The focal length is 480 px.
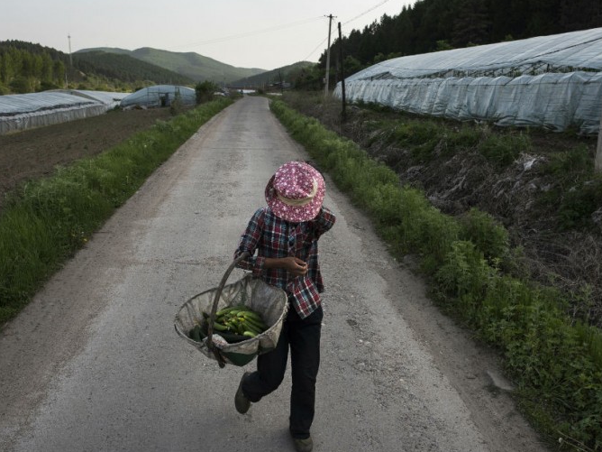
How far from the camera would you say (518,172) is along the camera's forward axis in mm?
8374

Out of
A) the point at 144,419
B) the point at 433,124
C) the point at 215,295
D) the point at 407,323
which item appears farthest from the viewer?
the point at 433,124

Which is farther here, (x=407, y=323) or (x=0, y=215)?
(x=0, y=215)

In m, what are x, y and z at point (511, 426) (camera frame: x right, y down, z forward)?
(1.38, 1.31, 3.08)

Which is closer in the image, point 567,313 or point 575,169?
point 567,313

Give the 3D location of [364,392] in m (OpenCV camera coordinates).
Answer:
(0.46, 1.20, 3.43)

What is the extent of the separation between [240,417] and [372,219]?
5.00m

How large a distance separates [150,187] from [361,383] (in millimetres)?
7375

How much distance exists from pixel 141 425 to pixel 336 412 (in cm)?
126

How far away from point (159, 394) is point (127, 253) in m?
3.07

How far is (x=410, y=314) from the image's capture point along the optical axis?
4631mm

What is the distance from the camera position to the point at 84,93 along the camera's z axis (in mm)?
48011

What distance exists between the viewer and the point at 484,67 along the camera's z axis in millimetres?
16981

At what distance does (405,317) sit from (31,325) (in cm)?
339

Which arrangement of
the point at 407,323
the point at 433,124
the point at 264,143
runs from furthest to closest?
1. the point at 264,143
2. the point at 433,124
3. the point at 407,323

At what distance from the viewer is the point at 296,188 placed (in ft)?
8.60

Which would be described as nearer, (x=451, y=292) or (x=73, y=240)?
(x=451, y=292)

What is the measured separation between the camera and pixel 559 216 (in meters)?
6.78

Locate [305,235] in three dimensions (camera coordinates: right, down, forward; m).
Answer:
(0.03, 0.05, 2.83)

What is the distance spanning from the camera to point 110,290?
16.5 ft

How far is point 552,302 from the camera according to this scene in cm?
438

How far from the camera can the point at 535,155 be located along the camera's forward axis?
8.55m

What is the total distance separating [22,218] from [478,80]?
14736 millimetres
